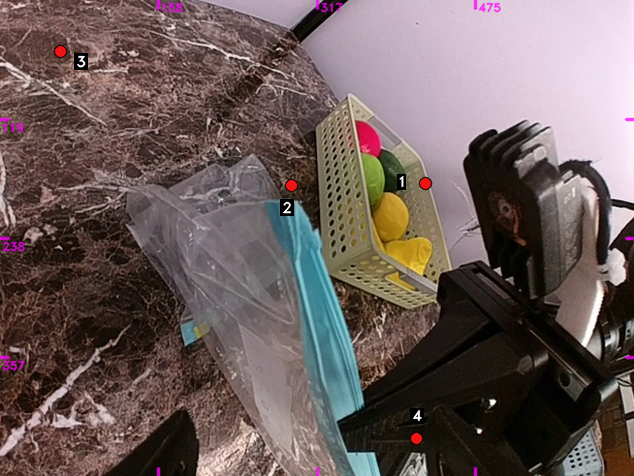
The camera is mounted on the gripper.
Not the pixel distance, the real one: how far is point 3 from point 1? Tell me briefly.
I'd say 0.574 metres.
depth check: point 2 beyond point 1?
No
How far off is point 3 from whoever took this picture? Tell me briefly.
0.261 metres from the camera.
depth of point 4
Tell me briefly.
Maybe 0.125 metres.
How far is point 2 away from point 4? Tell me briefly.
It comes to 0.362 metres.
